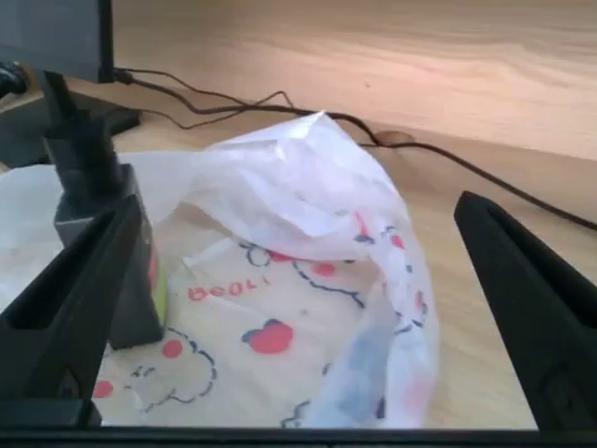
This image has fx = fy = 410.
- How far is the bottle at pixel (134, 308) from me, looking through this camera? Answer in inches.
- Somewhere near 10.4 in.
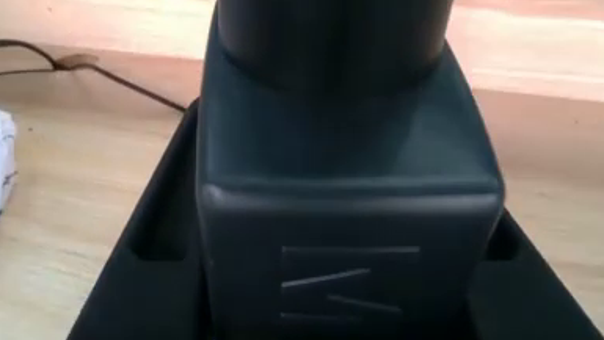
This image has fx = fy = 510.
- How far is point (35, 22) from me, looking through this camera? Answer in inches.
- Somewhere near 22.4 in.
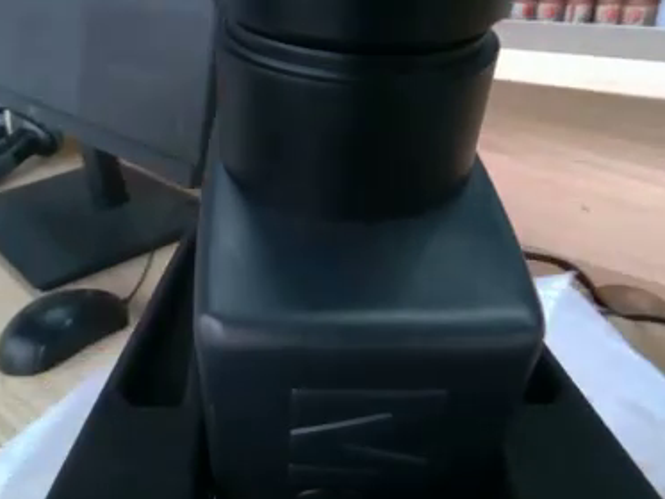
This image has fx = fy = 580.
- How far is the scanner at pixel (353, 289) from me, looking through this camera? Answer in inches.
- Somewhere near 2.4 in.
